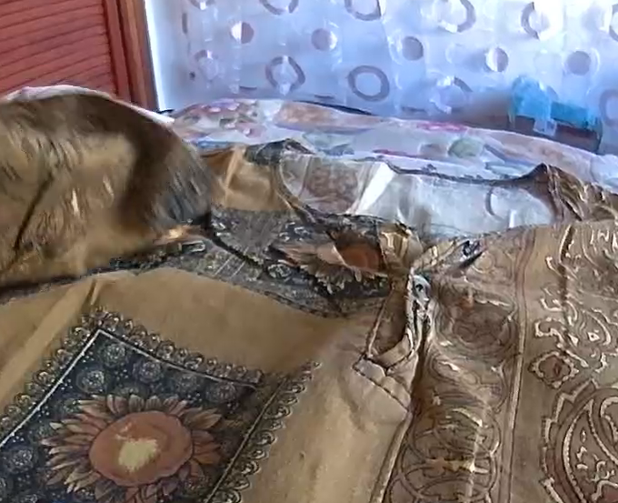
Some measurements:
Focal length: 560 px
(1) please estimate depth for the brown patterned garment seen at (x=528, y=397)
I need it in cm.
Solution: It's 18.2 cm away.
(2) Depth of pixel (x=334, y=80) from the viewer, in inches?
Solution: Maybe 83.1 in.
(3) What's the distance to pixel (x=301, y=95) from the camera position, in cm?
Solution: 218.0 cm from the camera.
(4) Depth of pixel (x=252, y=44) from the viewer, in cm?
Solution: It's 213.3 cm away.
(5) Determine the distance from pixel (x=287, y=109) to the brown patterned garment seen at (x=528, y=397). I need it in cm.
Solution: It's about 133.2 cm.
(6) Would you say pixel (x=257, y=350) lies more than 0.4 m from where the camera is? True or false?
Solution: False.
